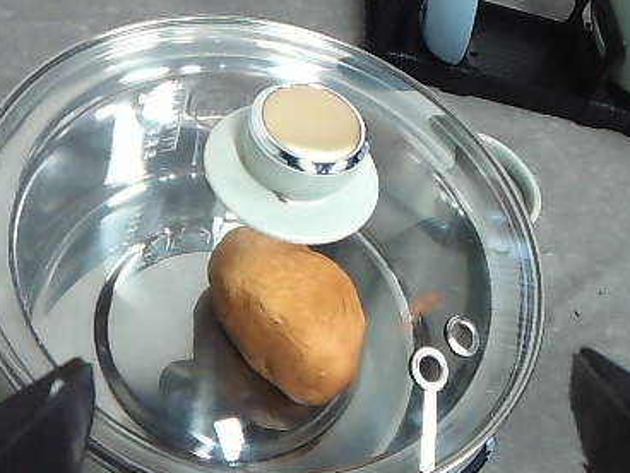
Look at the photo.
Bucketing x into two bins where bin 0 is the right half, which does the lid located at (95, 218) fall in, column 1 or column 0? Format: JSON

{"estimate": "column 1"}

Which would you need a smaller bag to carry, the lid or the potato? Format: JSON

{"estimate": "the potato"}

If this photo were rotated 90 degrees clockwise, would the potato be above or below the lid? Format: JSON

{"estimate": "below"}

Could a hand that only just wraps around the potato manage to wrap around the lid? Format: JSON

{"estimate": "no"}

